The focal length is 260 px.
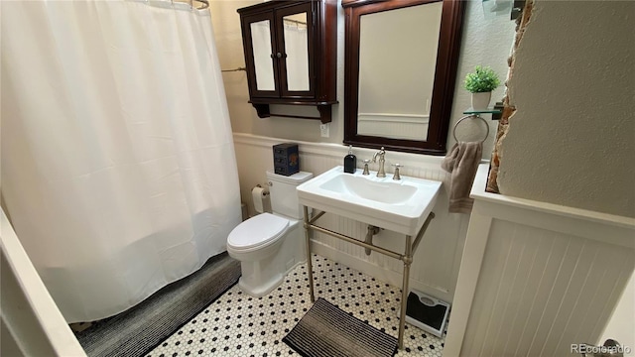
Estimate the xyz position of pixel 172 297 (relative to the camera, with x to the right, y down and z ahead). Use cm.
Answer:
(-94, 78, 166)

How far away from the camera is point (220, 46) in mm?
1959

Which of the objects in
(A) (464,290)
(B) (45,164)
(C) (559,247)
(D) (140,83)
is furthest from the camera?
(D) (140,83)

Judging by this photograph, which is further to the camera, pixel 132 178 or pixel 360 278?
pixel 360 278

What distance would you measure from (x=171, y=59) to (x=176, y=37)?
0.14 meters

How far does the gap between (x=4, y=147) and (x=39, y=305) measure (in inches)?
45.3

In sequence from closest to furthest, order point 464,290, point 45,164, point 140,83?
1. point 464,290
2. point 45,164
3. point 140,83

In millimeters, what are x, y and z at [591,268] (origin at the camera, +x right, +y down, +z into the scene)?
(760, 249, 708)

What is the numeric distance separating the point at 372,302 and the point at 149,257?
140cm

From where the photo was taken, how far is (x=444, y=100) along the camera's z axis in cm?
124

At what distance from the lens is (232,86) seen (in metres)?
2.03

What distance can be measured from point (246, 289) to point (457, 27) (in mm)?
1848

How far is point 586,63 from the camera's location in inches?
24.1

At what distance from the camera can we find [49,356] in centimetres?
34

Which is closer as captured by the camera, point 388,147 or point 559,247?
point 559,247

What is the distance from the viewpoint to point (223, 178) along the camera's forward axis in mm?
1881

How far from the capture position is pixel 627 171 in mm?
628

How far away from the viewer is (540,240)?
759 mm

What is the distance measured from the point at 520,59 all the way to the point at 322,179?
0.96m

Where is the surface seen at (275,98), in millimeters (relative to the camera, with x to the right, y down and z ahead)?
(-271, -514, 1647)

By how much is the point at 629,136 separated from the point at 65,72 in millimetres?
1978

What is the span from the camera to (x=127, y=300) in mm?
1486

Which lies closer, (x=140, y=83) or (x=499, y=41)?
(x=499, y=41)
